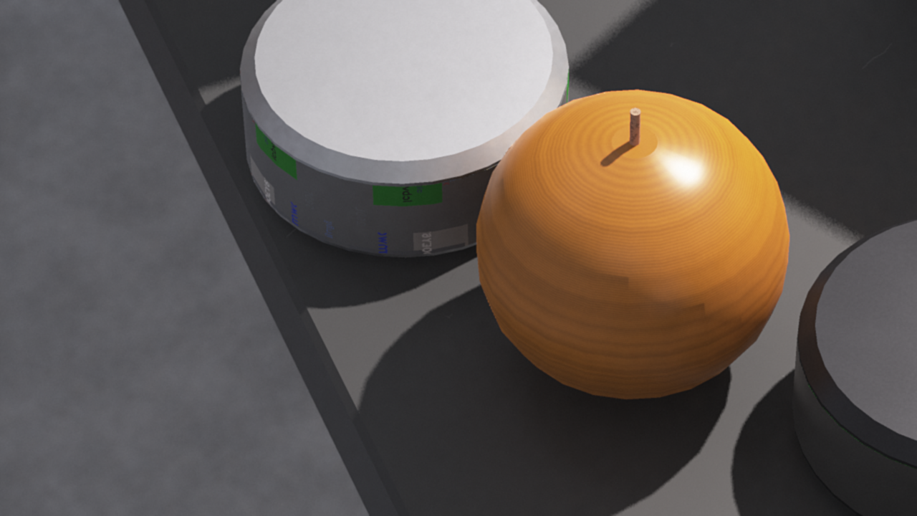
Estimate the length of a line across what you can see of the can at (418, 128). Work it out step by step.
True span ≈ 7.4 cm
Edge pixels: (244, 128), (527, 128)
Span in pixels = 527 − 244 = 283 px
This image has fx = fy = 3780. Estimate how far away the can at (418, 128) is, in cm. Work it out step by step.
Distance from the camera = focal length × true span / span in pixels = 3780 × 7.4 / 283 = 98.8 cm
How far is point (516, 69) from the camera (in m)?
0.972
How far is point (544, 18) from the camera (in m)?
0.985
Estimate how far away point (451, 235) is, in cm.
96.6
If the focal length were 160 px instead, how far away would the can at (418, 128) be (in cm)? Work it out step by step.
Distance from the camera = focal length × true span / span in pixels = 160 × 7.4 / 283 = 4.2 cm
